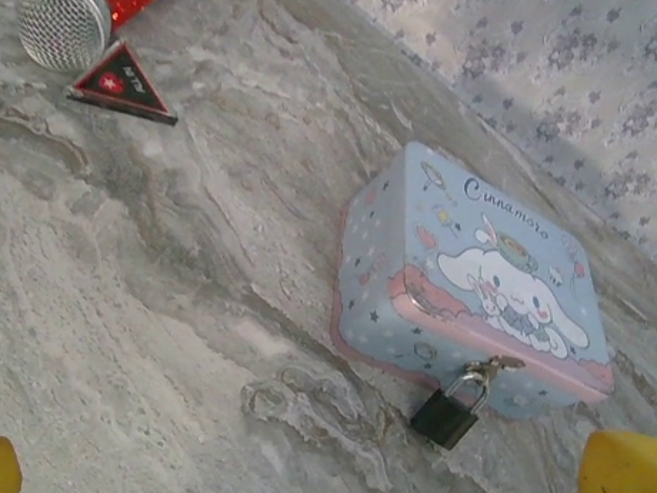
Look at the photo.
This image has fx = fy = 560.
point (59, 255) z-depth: 10.8 in
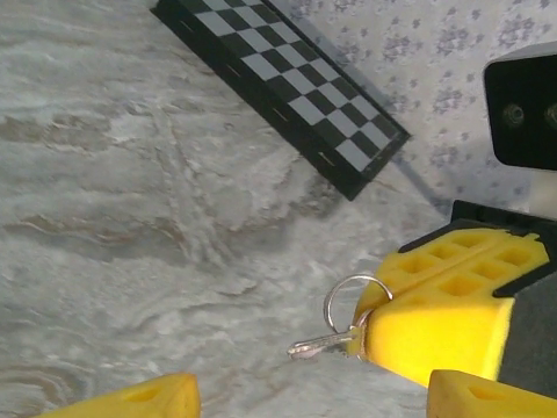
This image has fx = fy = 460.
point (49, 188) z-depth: 14.7 in
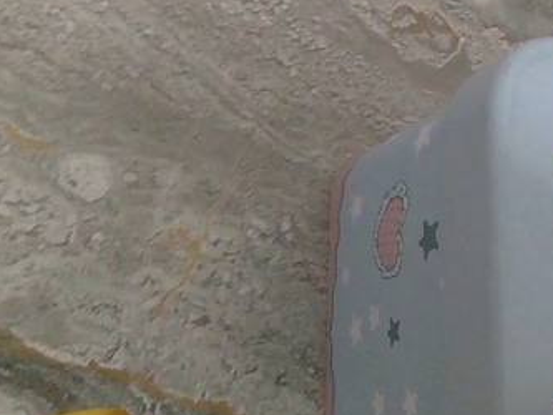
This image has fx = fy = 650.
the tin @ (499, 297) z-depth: 3.4 in
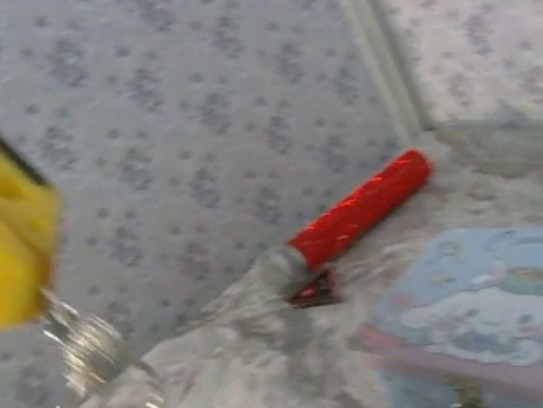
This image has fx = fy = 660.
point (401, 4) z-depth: 32.7 in
